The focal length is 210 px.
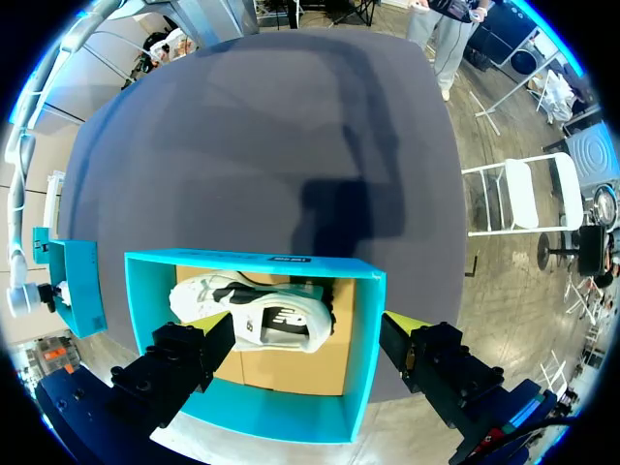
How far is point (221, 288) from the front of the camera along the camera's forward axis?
295 mm

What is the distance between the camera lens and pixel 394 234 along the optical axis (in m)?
0.339

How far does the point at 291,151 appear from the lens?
35.4 cm

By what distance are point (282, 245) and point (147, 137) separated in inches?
19.31

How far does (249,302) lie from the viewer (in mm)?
258

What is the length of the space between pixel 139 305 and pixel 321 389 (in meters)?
0.378

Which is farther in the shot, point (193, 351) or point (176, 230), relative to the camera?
point (176, 230)

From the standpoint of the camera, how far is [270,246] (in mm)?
352

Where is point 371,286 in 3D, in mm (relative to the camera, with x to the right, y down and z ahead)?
(76, 60, 234)

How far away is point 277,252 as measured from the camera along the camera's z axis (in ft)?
1.151

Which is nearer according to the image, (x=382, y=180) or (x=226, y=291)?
(x=226, y=291)

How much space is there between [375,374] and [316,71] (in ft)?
2.196

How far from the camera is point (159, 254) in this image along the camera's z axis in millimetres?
242

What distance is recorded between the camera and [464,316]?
3.440ft

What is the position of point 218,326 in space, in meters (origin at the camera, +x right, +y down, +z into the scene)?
(-0.044, 0.044, 0.086)

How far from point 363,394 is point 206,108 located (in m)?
0.616

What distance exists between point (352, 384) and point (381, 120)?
0.489 m

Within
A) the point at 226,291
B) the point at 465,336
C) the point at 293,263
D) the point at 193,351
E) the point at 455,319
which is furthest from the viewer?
the point at 465,336

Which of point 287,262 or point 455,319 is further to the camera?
point 455,319

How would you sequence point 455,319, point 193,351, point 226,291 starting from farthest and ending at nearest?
point 455,319
point 226,291
point 193,351

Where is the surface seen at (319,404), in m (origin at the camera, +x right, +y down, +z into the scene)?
(0.022, 0.330, 0.304)

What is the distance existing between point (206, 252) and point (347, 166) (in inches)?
11.43

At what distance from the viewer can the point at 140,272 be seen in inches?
10.09
